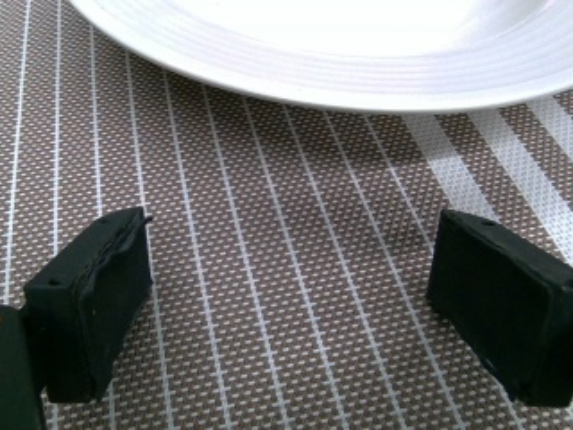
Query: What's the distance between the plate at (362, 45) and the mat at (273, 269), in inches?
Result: around 3.6 inches
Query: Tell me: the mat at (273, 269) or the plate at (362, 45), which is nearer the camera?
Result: the mat
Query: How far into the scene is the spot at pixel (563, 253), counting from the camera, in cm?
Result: around 11.2 centimetres
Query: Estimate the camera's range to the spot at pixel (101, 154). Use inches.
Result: around 4.7 inches
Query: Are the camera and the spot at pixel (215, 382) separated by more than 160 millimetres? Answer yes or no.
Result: no
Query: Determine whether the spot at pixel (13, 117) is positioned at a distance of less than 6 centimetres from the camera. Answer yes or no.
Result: no
